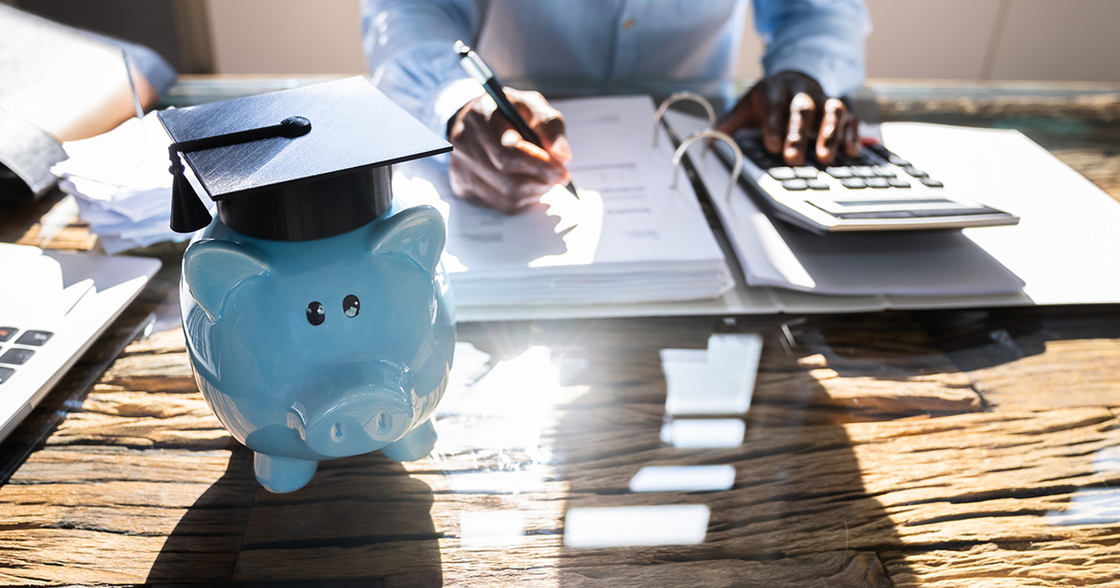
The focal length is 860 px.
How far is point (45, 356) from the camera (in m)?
0.46
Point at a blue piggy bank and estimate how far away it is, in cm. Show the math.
Pixel: (323, 341)
Opposite edges: (190, 358), (453, 320)
Apparent span = √((453 − 190)² + (358 − 320)²) = 266 px
Actual span ≈ 11.1 cm
Distance = focal length × actual span / apparent span = 860 × 11.1 / 266 = 35.9 cm
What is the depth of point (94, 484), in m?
0.42
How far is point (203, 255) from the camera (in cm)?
34.4
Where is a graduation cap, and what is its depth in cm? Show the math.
Pixel: (292, 159)
Opposite edges: (172, 173), (444, 141)
Apparent span = √((444 − 172)² + (173 − 141)²) = 274 px
Actual span ≈ 11.5 cm
Distance = focal length × actual span / apparent span = 860 × 11.5 / 274 = 36.1 cm
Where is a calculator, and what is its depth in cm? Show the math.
Pixel: (857, 191)
Opposite edges: (721, 158), (1018, 218)
Apparent span = √((1018 − 721)² + (218 − 158)²) = 303 px
Actual span ≈ 19.8 cm
Distance = focal length × actual span / apparent span = 860 × 19.8 / 303 = 56.2 cm
